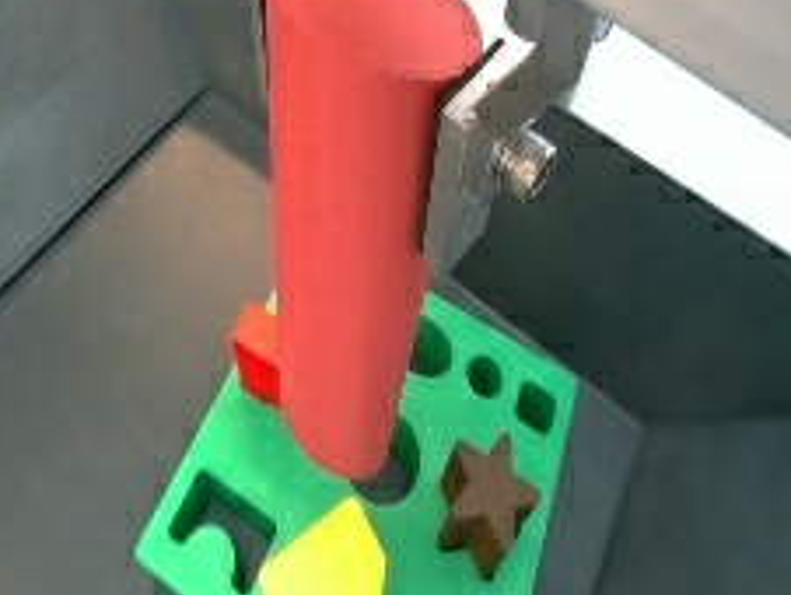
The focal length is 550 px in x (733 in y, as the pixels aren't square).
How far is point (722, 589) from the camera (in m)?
0.333
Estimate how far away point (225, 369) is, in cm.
45.2
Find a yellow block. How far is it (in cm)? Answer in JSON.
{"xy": [323, 593], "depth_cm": 28.9}
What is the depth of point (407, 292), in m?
0.160
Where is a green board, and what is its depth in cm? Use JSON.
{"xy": [470, 383], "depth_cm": 43.3}
